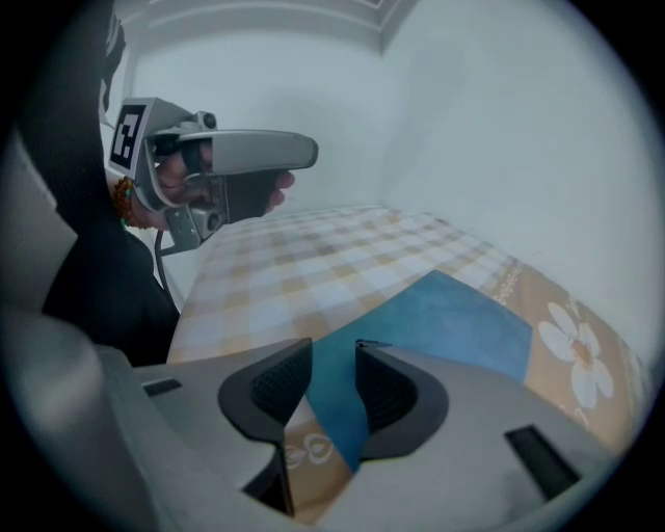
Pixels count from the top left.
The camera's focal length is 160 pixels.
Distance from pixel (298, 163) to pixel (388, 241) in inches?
9.7

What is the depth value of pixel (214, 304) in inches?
6.5

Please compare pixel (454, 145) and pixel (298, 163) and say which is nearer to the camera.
pixel (298, 163)

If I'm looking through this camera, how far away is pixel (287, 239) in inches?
12.8

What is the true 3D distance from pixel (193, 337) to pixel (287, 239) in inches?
9.6

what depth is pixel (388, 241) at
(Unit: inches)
12.1

